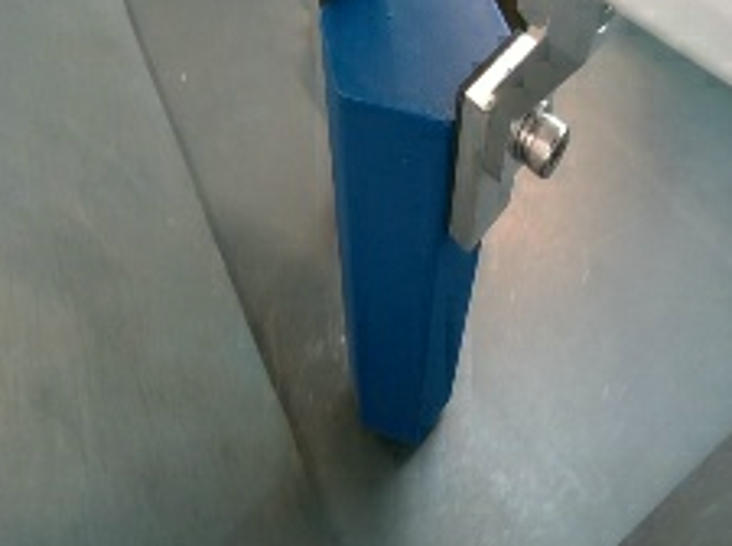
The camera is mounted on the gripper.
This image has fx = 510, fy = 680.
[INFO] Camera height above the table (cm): 23.8
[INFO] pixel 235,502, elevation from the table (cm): 3.9
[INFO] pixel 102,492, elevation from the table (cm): 7.1
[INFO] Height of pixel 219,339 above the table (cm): 2.6
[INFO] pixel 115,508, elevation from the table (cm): 7.0
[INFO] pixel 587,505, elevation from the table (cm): 0.0
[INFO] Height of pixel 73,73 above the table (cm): 5.0
